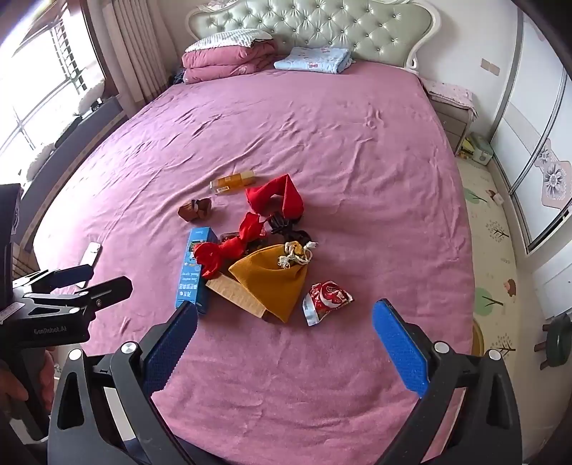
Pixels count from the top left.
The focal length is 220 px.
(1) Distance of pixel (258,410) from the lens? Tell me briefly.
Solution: The depth of pixel (258,410) is 11.3 inches.
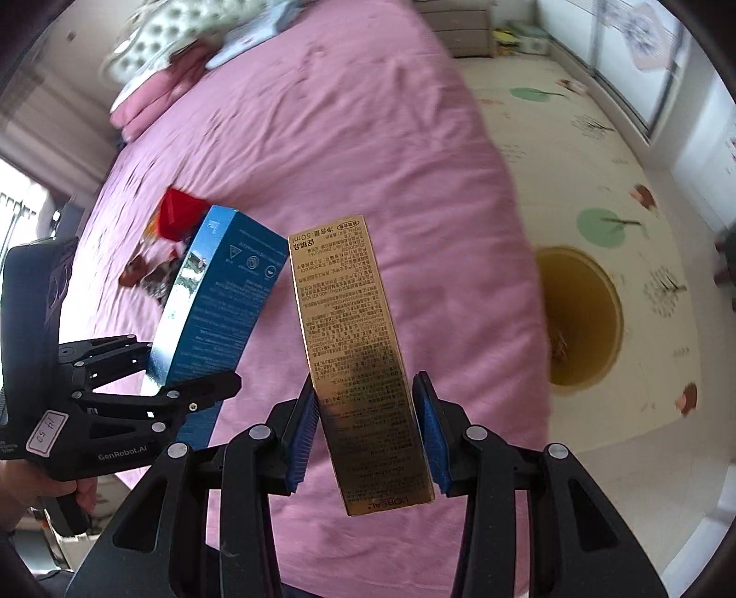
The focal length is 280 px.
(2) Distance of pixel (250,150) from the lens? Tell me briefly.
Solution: The depth of pixel (250,150) is 17.5 inches.
